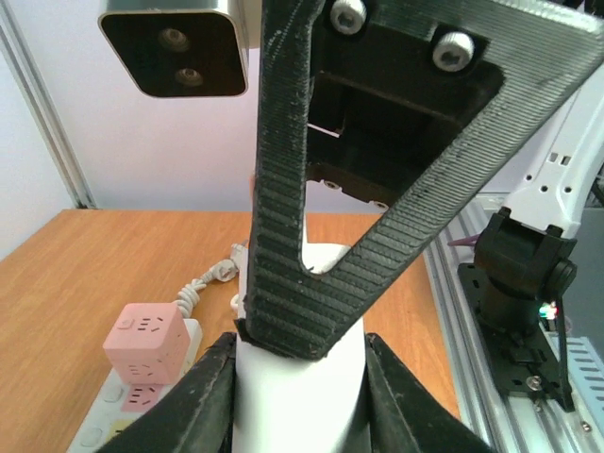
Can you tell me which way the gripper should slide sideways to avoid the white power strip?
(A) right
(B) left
A
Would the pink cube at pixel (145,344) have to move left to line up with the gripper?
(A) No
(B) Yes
A
